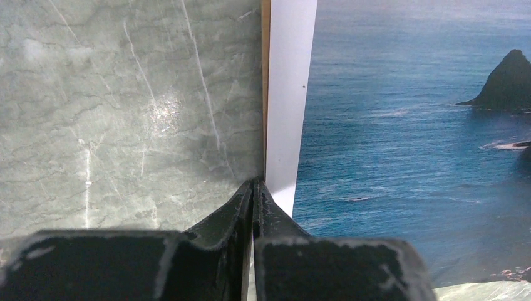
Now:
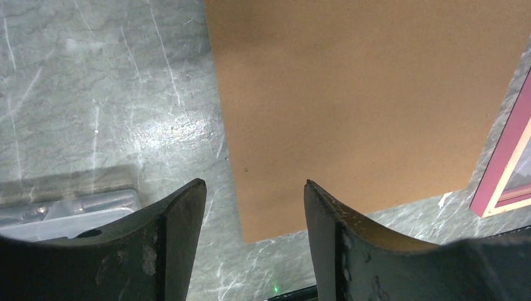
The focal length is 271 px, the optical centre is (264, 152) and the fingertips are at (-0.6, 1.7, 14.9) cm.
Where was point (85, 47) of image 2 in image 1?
[60, 55]
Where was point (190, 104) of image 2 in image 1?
[235, 147]
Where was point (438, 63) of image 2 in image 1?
out of view
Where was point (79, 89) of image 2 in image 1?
[55, 123]
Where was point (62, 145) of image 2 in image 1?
[37, 200]
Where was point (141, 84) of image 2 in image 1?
[159, 117]
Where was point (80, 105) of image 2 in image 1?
[60, 147]
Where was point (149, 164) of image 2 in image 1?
[167, 224]
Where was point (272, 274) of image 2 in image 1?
out of view
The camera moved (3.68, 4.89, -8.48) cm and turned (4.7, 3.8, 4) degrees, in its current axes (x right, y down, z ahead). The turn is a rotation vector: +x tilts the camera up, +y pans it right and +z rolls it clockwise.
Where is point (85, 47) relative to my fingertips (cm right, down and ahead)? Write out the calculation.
In image 1: (60, 55)
Lens distortion: small
Corrected for the turn = (60, 55) rotated by (-4.7, -3.8, -4) degrees = (30, 90)
Disparity in x = 30 - 85 = -55 px
Pixels from centre = 30 - 264 = -234 px
Depth = (focal length * move right - pixels from centre * move ahead) / disparity = (271 * 3.68 - (-234) * (-8.48)) / (-55) = (997.28 - 1984.32) / (-55) = -987.04 / (-55) = 17.9 cm
Right of the camera: about -12.0 cm
Down from the camera: about -7.0 cm
Offset = (right, down, depth) - fingertips = (-12.0, -7.0, 17.9) - (-0.6, 1.7, 14.9) = (-11.4, -8.7, 3.0) cm
Is that point where the fingertips would close? no
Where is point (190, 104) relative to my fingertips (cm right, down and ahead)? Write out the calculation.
In image 1: (235, 147)
Lens distortion: small
Corrected for the turn = (235, 147) rotated by (-4.7, -3.8, -4) degrees = (217, 172)
Disparity in y = 172 - 104 = 68 px
Pixels from centre = 172 - 152 = 20 px
Depth = (focal length * move down - pixels from centre * move ahead) / disparity = (271 * 4.89 - 20 * (-8.48)) / 68 = (1325.19 - (-169.6)) / 68 = 1494.79 / 68 = 22.0 cm
Right of the camera = (x - centre x) * depth / focal length = (190 - 264) * 22.0 / 271 = -6.0 cm
Down from the camera = (y - centre y) * depth / focal length = (104 - 152) * 22.0 / 271 = -3.9 cm
Offset = (right, down, depth) - fingertips = (-6.0, -3.9, 22.0) - (-0.6, 1.7, 14.9) = (-5.4, -5.6, 7.1) cm
Is that point where the fingertips would close? no
